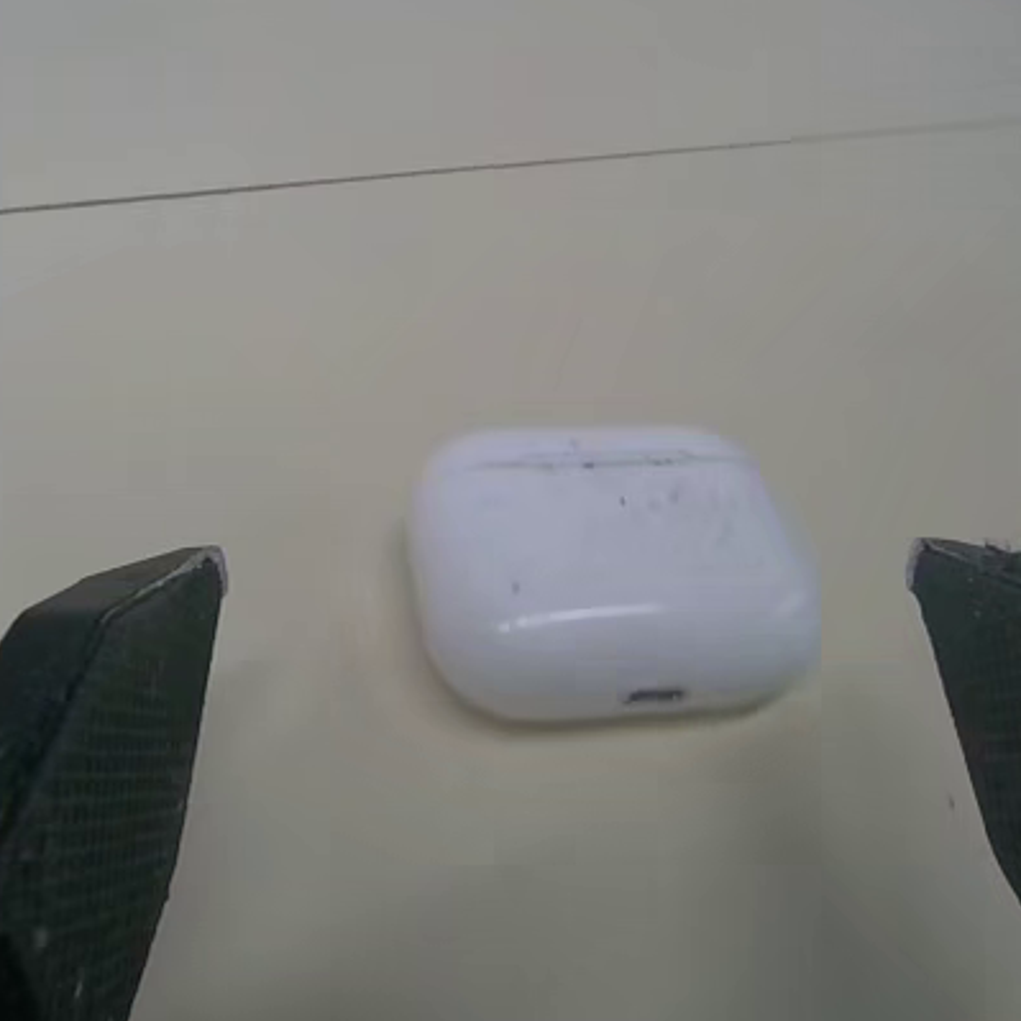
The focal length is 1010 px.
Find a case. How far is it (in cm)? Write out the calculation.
Location: (612, 566)
Endpoints: (413, 575), (815, 575)
Size in pixels = 815 - 413 = 402 px
Physical size ≈ 5.4 cm
Depth = focal length × physical size / size in pixels = 1010 × 5.4 / 402 = 13.6 cm
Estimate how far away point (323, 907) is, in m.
0.105
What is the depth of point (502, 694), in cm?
12.4
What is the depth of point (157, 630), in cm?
8.2
